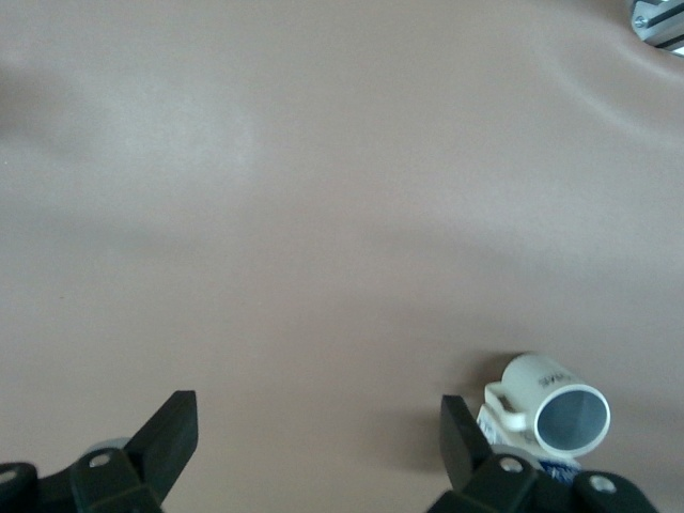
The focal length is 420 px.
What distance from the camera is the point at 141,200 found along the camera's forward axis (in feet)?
1.56

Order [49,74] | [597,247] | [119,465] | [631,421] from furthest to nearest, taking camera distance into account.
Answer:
[631,421] > [597,247] > [49,74] > [119,465]

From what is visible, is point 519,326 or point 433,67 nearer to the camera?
point 433,67

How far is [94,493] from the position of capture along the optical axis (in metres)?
0.09

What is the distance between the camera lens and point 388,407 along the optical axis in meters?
0.54

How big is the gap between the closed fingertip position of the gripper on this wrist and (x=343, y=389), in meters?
0.38

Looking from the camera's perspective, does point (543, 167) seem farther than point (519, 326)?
No

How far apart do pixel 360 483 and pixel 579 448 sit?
274 mm

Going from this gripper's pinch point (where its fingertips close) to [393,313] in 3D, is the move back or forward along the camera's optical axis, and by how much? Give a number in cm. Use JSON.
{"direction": "forward", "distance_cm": 34.9}

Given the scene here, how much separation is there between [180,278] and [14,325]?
209 mm

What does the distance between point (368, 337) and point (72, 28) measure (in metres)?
0.48

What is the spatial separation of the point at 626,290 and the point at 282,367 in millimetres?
447

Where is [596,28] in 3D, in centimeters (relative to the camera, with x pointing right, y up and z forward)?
(28.6, 26.5, 46.7)

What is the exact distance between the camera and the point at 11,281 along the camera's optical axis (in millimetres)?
484

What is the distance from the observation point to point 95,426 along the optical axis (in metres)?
0.52

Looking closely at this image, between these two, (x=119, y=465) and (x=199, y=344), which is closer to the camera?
(x=119, y=465)

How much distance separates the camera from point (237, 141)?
468 mm

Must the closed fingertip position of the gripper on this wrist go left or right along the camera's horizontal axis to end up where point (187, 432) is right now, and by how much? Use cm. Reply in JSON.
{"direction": "left", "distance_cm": 4.5}

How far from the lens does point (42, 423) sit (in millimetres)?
517

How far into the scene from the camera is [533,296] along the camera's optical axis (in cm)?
51.9

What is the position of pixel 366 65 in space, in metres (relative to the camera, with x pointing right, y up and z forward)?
(0.023, 0.219, 0.461)

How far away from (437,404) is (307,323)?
0.663 ft

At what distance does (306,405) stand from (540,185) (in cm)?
39.7

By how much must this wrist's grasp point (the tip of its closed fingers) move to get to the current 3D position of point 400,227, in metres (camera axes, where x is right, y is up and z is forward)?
(0.076, 0.103, 0.330)

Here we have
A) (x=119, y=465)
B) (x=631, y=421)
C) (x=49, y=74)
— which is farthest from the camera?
(x=631, y=421)

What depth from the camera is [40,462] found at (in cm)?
52.5

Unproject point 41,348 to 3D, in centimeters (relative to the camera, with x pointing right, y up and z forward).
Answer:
(-37.0, -10.7, 50.0)
